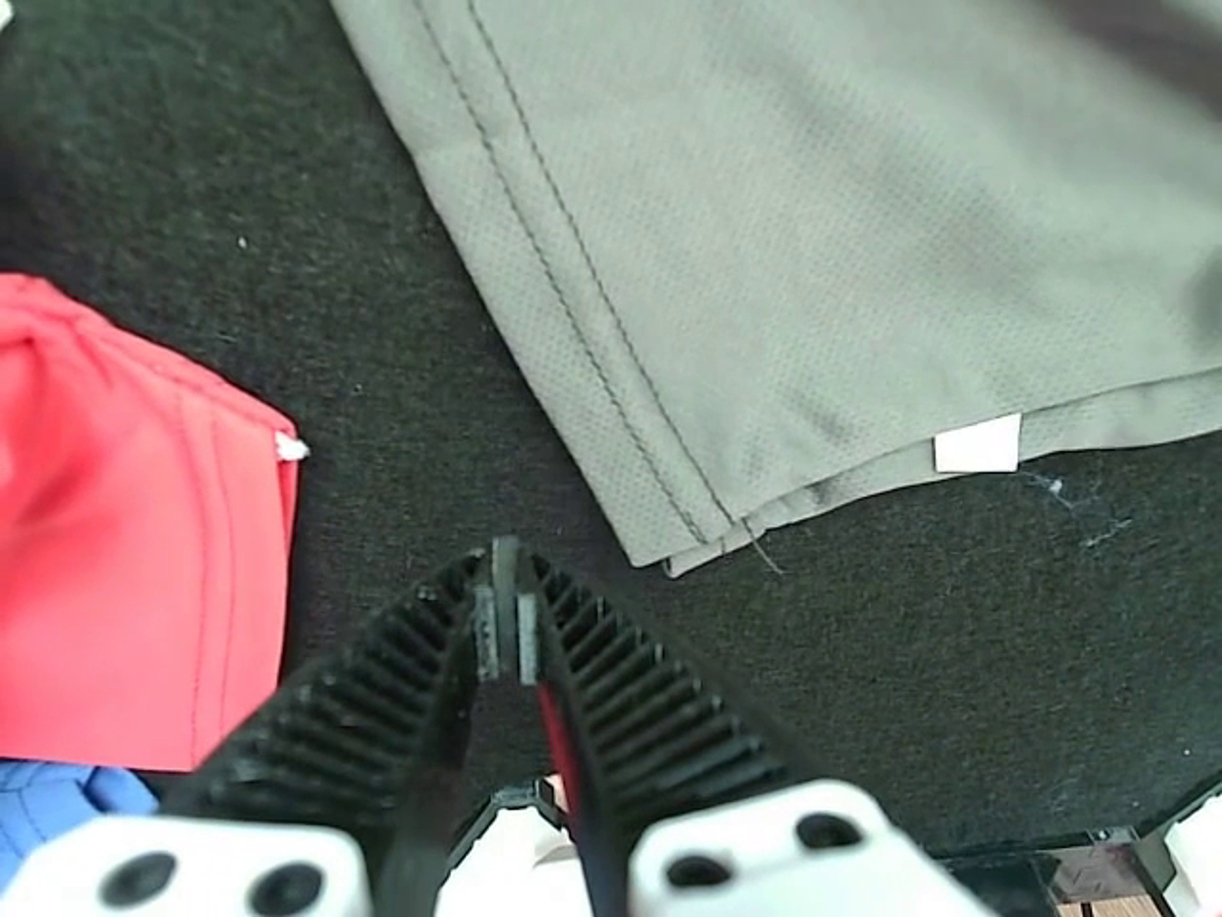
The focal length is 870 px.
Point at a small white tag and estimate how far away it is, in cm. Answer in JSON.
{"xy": [982, 447], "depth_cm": 16.4}
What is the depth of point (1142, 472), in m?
0.178
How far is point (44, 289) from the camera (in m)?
0.134
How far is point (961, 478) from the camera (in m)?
0.175
